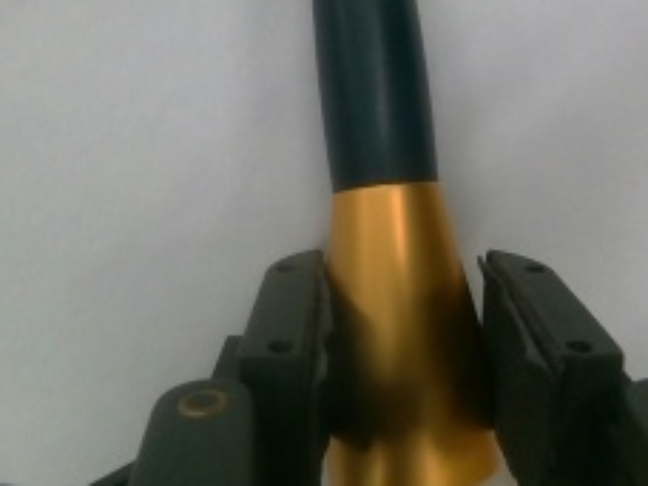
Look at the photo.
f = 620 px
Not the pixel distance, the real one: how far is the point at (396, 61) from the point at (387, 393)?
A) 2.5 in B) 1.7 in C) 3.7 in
B
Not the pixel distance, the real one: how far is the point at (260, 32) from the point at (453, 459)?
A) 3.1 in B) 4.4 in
A
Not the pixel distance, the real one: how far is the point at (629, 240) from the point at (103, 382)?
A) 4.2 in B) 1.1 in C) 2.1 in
A
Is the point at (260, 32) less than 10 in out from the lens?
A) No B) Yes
B
